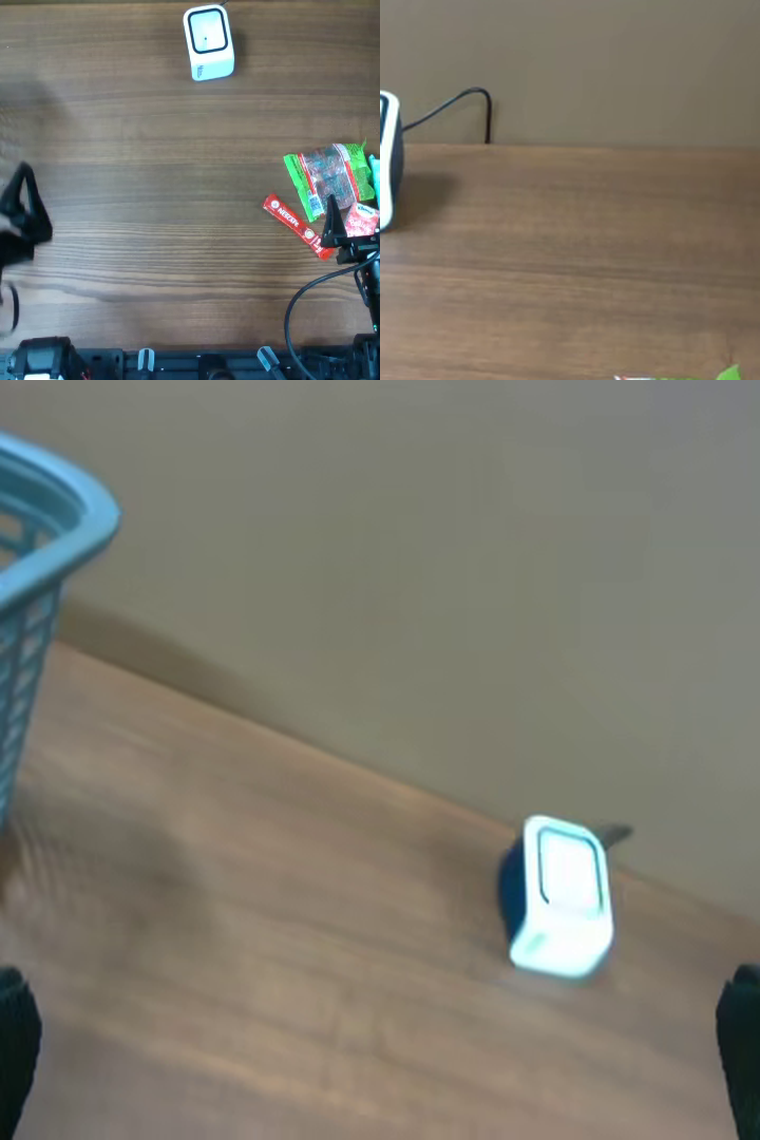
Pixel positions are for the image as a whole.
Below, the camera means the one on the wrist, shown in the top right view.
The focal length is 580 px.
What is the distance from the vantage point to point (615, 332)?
1.229 feet

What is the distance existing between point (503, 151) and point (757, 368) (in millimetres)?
360

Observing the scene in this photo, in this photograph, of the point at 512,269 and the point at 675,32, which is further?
the point at 675,32

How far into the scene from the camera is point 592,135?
2.079ft

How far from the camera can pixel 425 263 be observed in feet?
1.446

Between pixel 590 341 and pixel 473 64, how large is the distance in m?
0.347

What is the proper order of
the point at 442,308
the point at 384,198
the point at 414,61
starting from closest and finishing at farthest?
the point at 442,308 < the point at 384,198 < the point at 414,61

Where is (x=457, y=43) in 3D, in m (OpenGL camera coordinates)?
(-0.118, 0.153, -0.592)

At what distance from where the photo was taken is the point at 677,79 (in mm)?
592

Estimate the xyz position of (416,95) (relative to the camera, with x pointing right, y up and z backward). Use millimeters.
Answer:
(-170, 105, -626)

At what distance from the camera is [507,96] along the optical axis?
0.618 metres

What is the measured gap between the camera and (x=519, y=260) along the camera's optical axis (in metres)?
0.444

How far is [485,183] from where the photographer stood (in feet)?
1.820

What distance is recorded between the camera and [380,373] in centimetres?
34.5

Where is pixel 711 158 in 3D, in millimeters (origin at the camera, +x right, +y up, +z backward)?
(144, 33, -596)

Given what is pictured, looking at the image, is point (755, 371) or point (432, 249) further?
point (432, 249)

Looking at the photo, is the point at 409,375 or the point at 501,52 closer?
the point at 409,375

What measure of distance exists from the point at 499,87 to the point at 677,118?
192 mm

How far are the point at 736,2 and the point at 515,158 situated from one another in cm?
26.7

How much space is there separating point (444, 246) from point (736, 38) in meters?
0.344

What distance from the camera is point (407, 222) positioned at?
494 mm

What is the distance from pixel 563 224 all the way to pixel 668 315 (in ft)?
0.437

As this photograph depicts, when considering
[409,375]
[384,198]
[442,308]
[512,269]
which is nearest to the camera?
[409,375]
